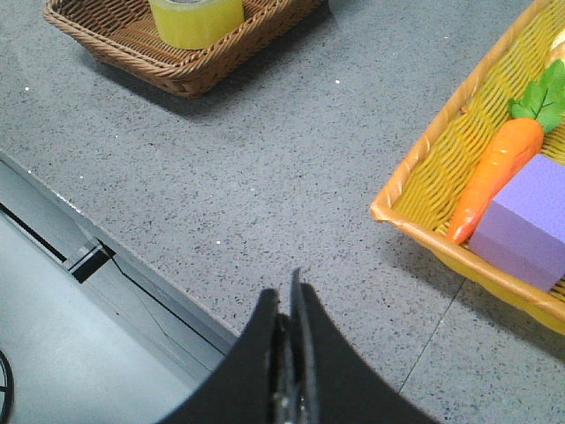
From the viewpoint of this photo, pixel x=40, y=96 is 51 cm away.
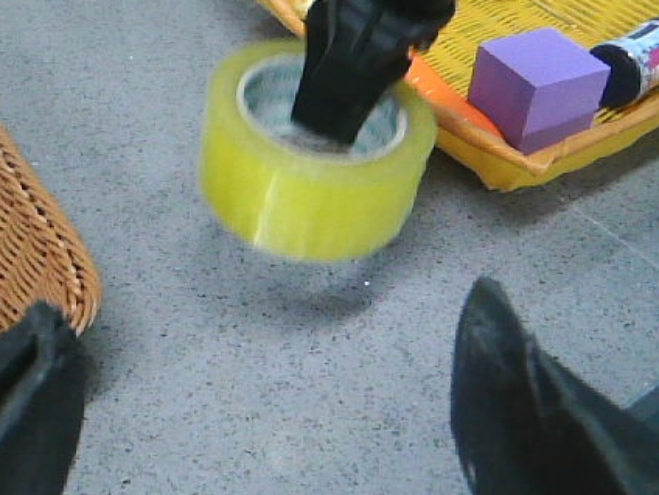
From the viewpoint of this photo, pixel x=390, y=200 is 34 cm away.
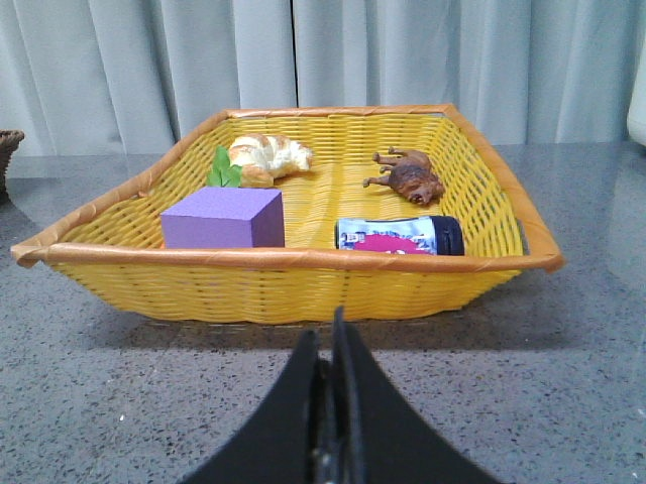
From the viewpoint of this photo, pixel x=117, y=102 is 76 cm away.
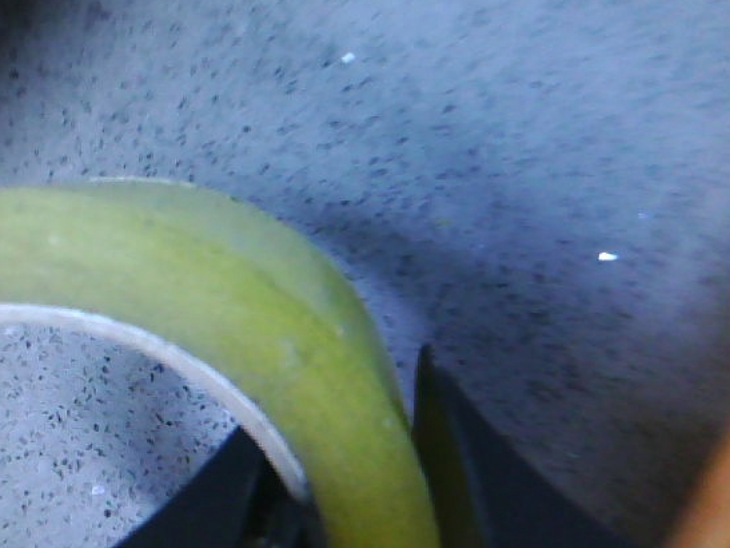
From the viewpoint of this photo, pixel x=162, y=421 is 21 cm away.
